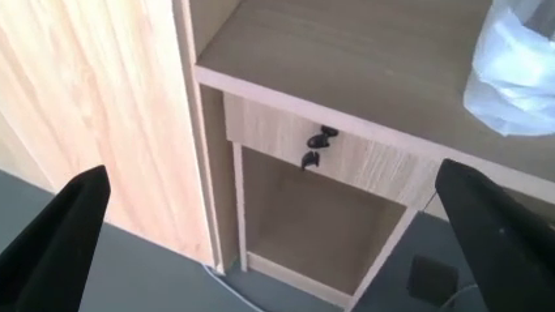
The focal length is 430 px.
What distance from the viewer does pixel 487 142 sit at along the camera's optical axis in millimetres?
491

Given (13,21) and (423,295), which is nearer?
(13,21)

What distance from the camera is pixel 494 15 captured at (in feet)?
1.552

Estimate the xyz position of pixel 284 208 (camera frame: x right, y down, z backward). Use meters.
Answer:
(0.015, 0.134, -1.094)

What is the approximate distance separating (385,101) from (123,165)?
1.632 ft

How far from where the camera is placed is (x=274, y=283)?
1.111 metres

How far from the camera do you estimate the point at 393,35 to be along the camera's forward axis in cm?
59.0

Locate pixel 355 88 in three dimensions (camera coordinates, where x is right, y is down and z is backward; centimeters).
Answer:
(8.9, -7.7, -52.7)

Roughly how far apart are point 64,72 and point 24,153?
0.450 m

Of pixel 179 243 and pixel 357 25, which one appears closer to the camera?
pixel 357 25

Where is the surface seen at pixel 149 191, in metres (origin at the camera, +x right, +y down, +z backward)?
(-0.252, 0.070, -0.835)

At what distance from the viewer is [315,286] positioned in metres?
1.026

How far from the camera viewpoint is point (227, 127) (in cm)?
63.2

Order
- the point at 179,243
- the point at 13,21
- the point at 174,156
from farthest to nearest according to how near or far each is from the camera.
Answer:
the point at 179,243, the point at 174,156, the point at 13,21

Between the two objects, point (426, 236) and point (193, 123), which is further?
point (426, 236)

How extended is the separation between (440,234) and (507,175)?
78.9 centimetres

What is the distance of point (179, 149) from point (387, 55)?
1.071 ft

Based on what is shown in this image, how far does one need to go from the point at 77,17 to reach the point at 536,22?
1.877ft

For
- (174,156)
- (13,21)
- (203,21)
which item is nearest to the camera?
(203,21)

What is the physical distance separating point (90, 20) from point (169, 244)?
63.7 cm

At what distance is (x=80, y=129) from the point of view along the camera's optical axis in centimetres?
74.8

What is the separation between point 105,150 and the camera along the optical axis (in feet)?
2.542

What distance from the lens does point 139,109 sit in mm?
632
